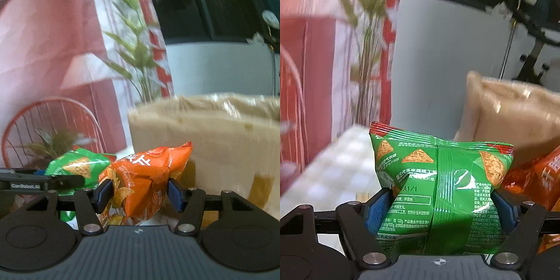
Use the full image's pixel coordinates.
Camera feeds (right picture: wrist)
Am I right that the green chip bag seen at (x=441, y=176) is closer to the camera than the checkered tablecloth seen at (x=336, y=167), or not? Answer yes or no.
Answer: Yes
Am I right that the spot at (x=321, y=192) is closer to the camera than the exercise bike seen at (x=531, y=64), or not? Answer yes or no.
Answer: Yes
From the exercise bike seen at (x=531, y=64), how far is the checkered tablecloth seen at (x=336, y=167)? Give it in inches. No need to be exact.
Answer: About 52 in
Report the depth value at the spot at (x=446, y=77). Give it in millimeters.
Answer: About 1424 mm
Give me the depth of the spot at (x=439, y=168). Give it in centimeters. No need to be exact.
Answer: About 13 cm
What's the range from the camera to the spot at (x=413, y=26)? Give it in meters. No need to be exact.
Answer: About 1.13 m
